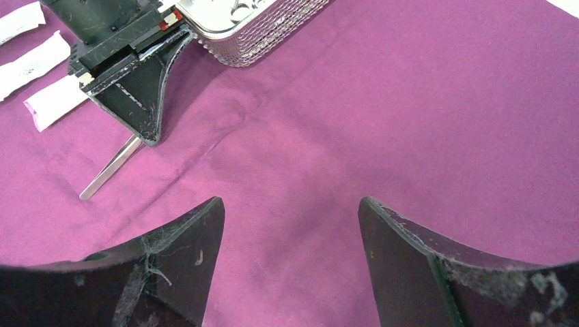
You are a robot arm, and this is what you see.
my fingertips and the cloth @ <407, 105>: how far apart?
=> 20.3cm in a straight line.
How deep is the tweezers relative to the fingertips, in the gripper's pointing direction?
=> 13.7cm.
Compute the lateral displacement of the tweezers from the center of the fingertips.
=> Should be 16.8cm left.
